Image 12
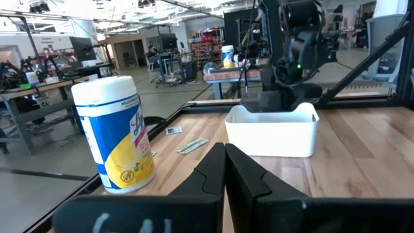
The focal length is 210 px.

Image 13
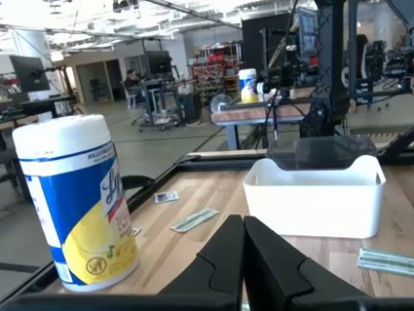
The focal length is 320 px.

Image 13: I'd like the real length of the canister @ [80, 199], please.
approximately 207 millimetres

